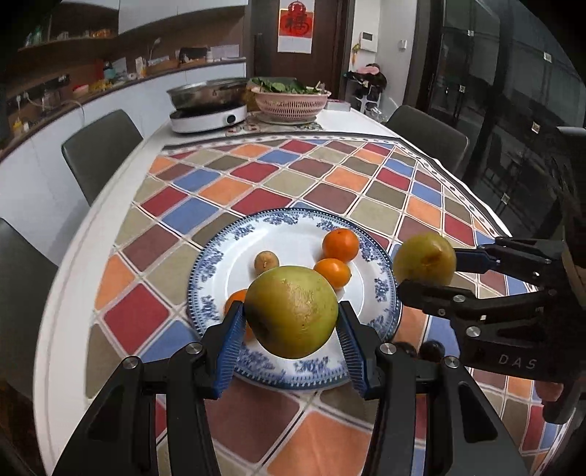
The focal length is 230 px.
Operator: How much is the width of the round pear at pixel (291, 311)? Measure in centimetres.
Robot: 4.2 cm
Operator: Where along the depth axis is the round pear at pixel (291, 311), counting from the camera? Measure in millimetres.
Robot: 86 mm
